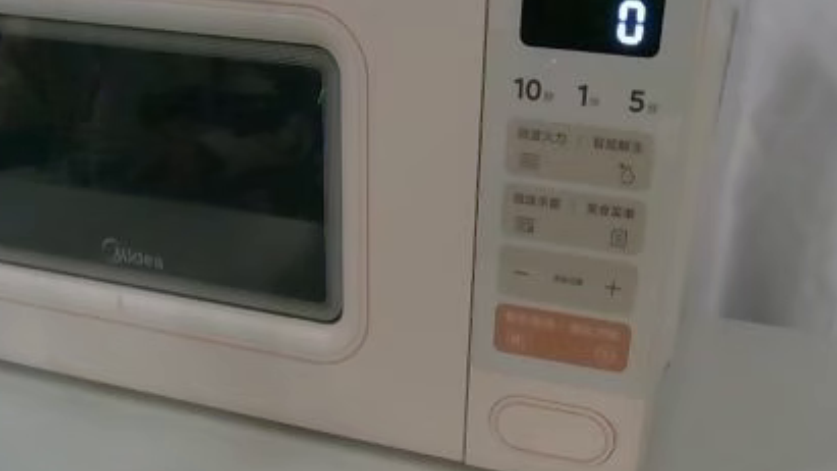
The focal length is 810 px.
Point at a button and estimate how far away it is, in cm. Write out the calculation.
Position in the image: (534, 427)
Edges: (492, 418), (614, 440)
Size in the image = sqrt((614 - 492)**2 + (440 - 418)**2) = 124 px
True size ~ 5.6 cm
Depth = focal length * true size / size in the image = 810 * 5.6 / 124 = 36.6 cm
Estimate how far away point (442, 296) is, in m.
0.350
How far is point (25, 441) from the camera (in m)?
0.392
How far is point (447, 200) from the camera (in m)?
0.334
